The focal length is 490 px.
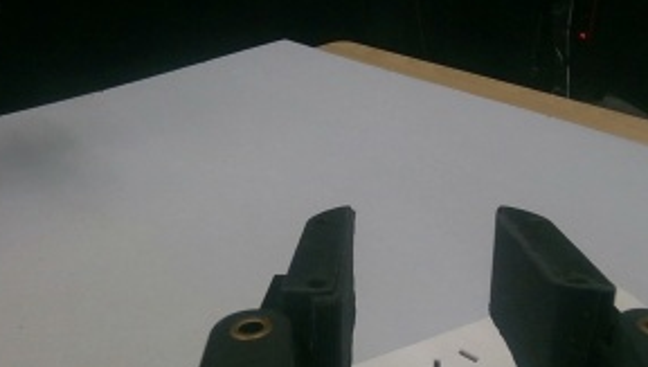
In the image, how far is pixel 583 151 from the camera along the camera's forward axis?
36.9 centimetres

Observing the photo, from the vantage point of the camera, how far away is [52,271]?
0.967 feet

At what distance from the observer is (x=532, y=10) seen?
59.16 inches

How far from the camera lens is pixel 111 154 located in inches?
16.81

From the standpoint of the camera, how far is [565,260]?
77 millimetres

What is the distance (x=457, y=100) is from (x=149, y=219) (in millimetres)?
307

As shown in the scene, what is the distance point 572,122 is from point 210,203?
0.328 m

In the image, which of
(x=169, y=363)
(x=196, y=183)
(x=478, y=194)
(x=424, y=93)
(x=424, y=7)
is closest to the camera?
(x=169, y=363)

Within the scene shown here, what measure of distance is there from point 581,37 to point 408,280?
1.977 meters

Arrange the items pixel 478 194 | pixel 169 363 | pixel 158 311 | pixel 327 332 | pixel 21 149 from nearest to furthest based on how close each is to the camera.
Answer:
1. pixel 327 332
2. pixel 169 363
3. pixel 158 311
4. pixel 478 194
5. pixel 21 149

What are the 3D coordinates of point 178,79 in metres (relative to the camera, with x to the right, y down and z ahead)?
(-0.163, -0.117, 0.584)

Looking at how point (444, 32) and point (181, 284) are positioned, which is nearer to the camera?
point (181, 284)

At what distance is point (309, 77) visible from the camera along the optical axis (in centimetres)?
56.5

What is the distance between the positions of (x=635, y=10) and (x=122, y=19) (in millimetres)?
1665

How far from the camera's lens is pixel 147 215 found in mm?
340

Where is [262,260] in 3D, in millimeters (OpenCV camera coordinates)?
(-35, 45, 289)

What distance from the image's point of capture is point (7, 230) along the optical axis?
13.21 inches

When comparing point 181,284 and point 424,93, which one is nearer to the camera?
point 181,284

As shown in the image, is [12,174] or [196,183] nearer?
[196,183]

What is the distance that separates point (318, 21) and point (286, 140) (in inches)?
37.86

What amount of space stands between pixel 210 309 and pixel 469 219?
6.50 inches

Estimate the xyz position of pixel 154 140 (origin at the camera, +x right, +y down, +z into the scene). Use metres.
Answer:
(-0.146, -0.036, 0.442)

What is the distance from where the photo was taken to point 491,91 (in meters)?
0.526
